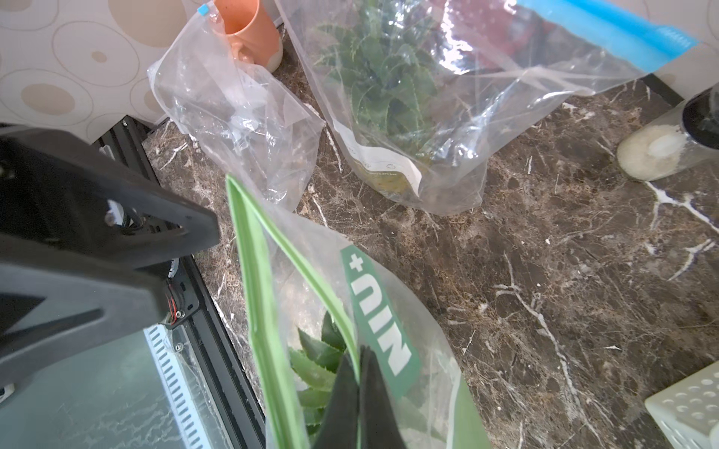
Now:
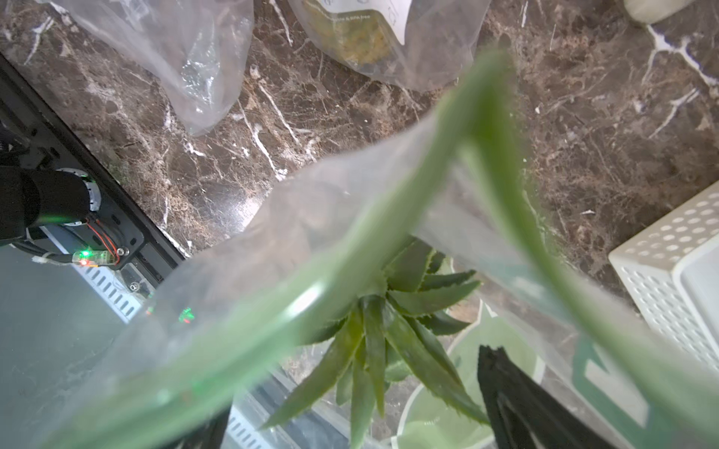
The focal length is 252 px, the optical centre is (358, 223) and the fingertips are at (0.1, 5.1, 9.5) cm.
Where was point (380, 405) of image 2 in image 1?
out of view
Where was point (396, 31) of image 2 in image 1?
[413, 187]
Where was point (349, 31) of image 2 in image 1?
[382, 177]
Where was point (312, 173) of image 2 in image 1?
[342, 269]
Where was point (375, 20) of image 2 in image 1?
[400, 176]
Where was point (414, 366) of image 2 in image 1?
out of view
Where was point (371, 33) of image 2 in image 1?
[397, 179]
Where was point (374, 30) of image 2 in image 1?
[399, 178]
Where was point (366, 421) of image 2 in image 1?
out of view
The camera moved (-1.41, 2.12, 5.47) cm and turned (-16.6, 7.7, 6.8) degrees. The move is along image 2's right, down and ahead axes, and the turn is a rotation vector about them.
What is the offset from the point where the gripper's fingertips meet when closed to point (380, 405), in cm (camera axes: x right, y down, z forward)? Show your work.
Same point in image 1: out of view, so can't triangulate
Depth by eye ≈ 11.7 cm
Right of the camera ≈ 1.0 cm
Down from the camera ≈ 7.9 cm
From the fingertips = (right, down, depth) - fingertips = (1.0, 7.9, 11.7) - (0.1, 5.1, 9.5) = (0.9, 2.8, 2.2) cm
Is that point where the fingertips would close? no
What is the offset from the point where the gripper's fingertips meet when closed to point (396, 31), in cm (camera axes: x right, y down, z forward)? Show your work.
Same point in image 1: (413, 187)
Lens distortion: small, but non-square pixels can throw off triangulation
Depth by eye ≈ 18.4 cm
Right of the camera ≈ 2.8 cm
Down from the camera ≈ -13.1 cm
From the fingertips = (right, down, depth) - fingertips = (2.8, -13.1, 18.4) - (0.1, 5.1, 9.5) = (2.7, -18.2, 8.9) cm
Is that point where the fingertips would close? no
